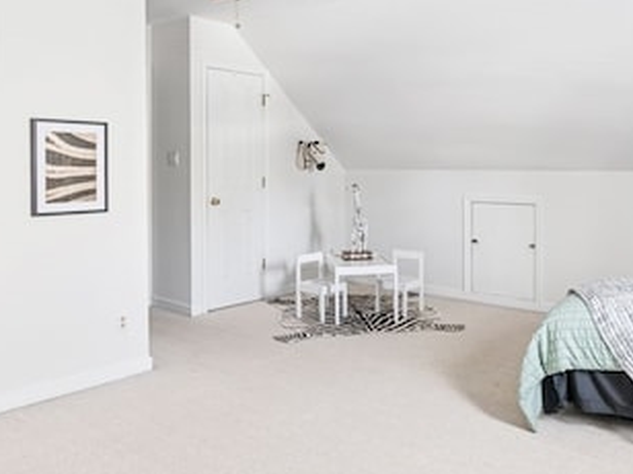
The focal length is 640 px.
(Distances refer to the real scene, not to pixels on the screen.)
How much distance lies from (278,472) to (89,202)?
1905 millimetres

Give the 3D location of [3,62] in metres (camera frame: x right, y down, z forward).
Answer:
(-1.59, -0.90, 3.28)

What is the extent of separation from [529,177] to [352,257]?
1.65m

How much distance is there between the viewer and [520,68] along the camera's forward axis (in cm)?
426

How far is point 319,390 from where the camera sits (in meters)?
3.64

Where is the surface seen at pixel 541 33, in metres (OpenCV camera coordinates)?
(1.43, -1.30, 3.88)

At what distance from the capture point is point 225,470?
2734mm

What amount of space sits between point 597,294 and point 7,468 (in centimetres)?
277

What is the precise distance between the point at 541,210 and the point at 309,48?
234cm

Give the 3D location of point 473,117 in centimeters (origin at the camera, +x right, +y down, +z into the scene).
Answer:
(125, -95, 495)

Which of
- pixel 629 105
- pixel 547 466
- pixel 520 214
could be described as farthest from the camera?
pixel 520 214

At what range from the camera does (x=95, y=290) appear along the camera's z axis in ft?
12.5

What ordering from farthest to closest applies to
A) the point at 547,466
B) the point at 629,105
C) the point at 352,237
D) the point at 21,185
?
the point at 352,237 > the point at 629,105 > the point at 21,185 > the point at 547,466

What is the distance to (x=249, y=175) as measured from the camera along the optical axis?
5674 mm

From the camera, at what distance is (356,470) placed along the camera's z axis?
2.71m

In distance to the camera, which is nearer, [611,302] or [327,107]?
[611,302]

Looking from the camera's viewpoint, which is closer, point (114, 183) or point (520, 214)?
point (114, 183)

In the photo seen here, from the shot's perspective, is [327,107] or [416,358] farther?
[327,107]

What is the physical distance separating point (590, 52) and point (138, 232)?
9.93ft

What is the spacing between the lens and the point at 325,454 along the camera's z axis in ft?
9.40

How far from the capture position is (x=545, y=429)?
3042mm

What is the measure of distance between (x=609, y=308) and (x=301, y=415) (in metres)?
1.58

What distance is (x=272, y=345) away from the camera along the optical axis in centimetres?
449
